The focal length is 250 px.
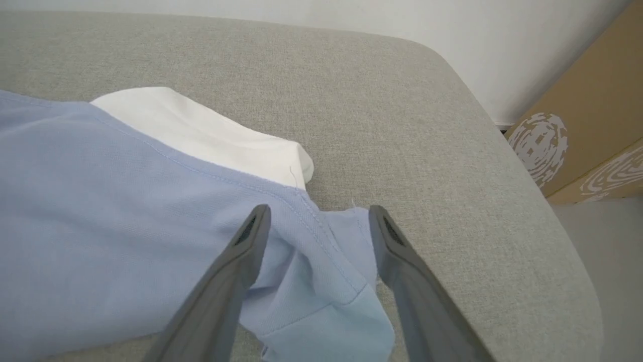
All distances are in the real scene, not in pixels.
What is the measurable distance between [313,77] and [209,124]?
0.142 meters

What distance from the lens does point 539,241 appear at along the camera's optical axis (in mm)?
223

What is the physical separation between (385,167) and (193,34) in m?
0.292

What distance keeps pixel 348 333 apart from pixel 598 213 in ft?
3.197

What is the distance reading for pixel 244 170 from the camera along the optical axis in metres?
0.171

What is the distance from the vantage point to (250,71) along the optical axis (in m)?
0.272

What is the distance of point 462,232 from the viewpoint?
0.675ft

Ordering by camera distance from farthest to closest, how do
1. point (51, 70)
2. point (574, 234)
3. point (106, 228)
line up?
point (574, 234) → point (51, 70) → point (106, 228)

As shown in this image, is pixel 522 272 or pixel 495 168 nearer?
pixel 522 272

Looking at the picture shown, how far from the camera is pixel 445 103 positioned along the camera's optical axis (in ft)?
1.035

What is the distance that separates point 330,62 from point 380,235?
0.927 ft

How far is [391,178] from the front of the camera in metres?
0.220

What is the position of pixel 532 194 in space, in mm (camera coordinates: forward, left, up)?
(258, -226, -16)

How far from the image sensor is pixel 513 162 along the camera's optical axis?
28.5cm

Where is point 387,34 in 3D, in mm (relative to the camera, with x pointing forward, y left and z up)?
(548, -151, 325)

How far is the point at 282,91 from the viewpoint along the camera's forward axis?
260 mm

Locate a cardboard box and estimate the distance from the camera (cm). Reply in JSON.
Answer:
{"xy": [593, 115], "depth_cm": 52.8}

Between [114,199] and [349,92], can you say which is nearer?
[114,199]
